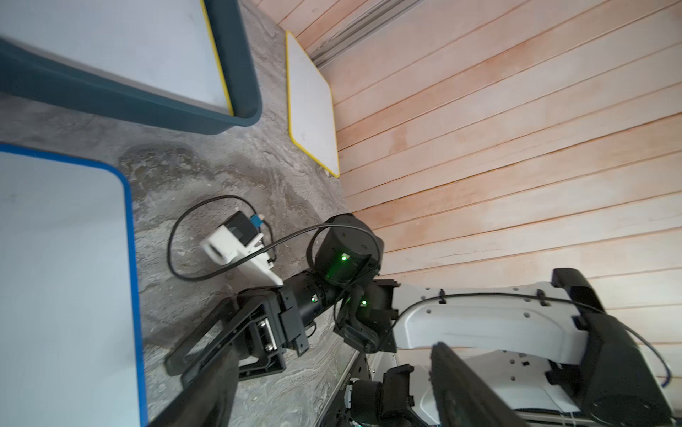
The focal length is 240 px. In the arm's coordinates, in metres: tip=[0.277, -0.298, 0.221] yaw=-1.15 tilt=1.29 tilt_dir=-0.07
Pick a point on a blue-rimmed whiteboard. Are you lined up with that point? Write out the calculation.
Blue-rimmed whiteboard: at (72, 367)
Where the gripper would land, going straight down: (109, 364)
Offset right in the picture ≈ -0.022 m
Offset up in the picture ≈ -0.002 m
Picture right, in the arm's axes = (cos(yaw), sin(yaw)) = (cos(-1.15), sin(-1.15)) = (0.408, -0.913)
Picture up, in the arm's axes = (-sin(yaw), cos(yaw)) = (0.913, 0.408)
Move = offset right × picture right + offset up × picture up = -0.022 × (0.408, -0.913) + (-0.002) × (0.913, 0.408) = (-0.011, 0.019) m
Goal = tip + move = (0.277, -0.298) + (-0.011, 0.019) = (0.266, -0.279) m
Distance to move = √((-0.011)² + 0.019²) = 0.022 m
Lined up (within 0.02 m)? 0.022 ≥ 0.02, so no
